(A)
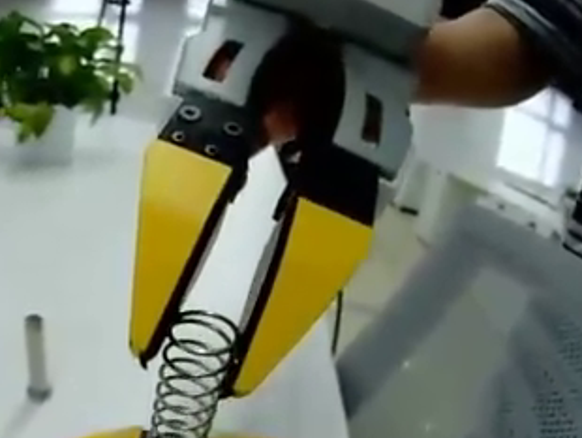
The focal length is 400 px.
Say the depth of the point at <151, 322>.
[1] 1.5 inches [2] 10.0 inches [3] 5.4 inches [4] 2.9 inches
4
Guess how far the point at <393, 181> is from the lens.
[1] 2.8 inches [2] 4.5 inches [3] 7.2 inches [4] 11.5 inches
2
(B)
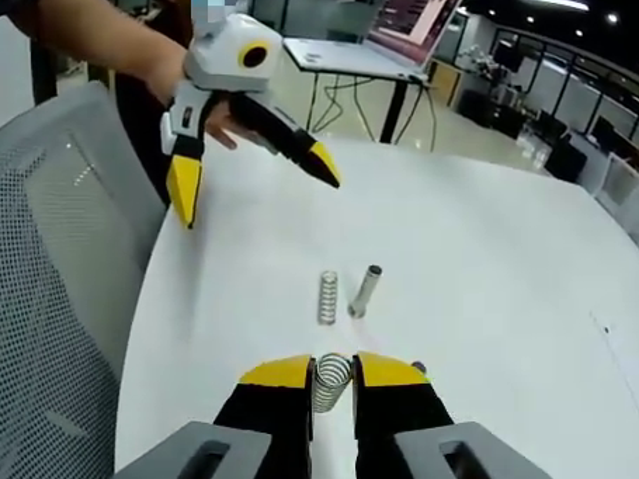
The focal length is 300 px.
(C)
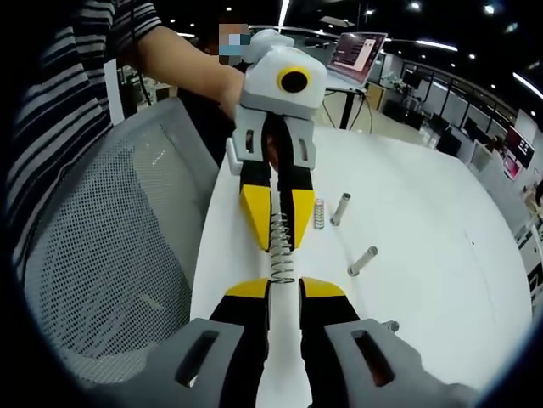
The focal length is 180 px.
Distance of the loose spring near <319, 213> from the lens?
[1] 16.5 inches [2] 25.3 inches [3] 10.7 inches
3
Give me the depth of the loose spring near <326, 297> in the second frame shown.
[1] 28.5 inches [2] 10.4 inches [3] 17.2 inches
2
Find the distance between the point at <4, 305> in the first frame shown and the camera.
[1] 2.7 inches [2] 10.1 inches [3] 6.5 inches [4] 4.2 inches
2
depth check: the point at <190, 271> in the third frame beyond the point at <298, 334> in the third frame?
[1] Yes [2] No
1
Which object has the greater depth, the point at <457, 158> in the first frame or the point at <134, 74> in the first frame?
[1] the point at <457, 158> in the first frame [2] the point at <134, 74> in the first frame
1
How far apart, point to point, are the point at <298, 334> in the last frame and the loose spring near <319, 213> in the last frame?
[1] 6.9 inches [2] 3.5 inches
1
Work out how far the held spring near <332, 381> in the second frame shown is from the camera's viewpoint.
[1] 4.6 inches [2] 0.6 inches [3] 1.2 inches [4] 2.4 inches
1
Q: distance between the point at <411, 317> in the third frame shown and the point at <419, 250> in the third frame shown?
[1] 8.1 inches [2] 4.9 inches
2
